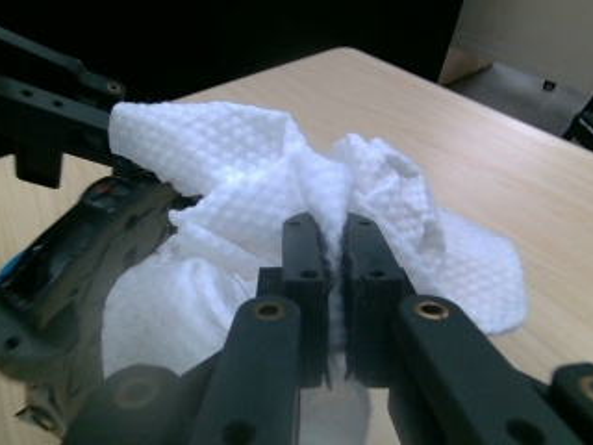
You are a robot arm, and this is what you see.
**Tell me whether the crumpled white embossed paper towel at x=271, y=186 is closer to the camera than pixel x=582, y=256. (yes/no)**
yes

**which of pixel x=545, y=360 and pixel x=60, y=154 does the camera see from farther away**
Comparing how far pixel x=545, y=360 and pixel x=60, y=154 are from the camera, the farther is pixel x=545, y=360.

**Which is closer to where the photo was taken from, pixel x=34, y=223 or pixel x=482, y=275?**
Of pixel x=34, y=223 and pixel x=482, y=275, the camera is closer to pixel x=482, y=275.

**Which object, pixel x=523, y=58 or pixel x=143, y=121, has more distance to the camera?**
Of the two, pixel x=523, y=58 and pixel x=143, y=121, the farther is pixel x=523, y=58.

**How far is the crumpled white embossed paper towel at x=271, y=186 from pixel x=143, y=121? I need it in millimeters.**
The distance of the crumpled white embossed paper towel at x=271, y=186 from pixel x=143, y=121 is about 50 millimeters.

